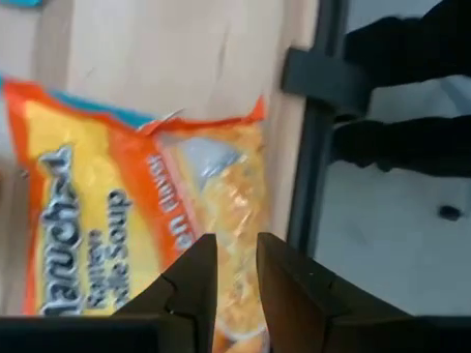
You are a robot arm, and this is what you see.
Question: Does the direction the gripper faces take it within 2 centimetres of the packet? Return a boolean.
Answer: False

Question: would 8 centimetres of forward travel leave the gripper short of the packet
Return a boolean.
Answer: False

